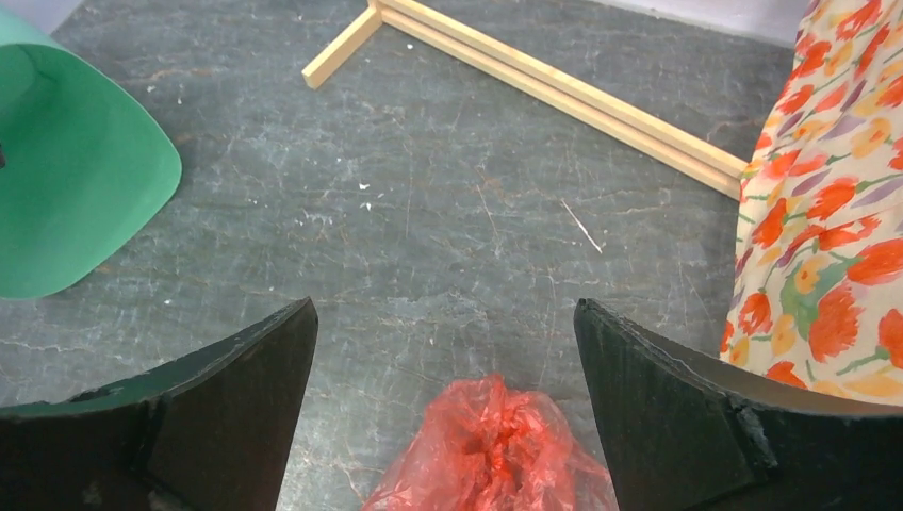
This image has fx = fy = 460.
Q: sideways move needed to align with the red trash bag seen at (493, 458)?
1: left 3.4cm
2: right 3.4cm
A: 2
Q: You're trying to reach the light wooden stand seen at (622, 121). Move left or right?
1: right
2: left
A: 1
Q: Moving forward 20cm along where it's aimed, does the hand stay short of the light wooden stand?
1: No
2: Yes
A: 2
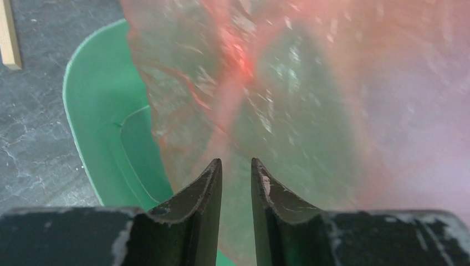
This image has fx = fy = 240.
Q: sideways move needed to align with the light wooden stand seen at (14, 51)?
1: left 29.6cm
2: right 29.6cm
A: 1
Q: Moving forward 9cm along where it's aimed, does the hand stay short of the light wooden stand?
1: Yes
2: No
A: 1
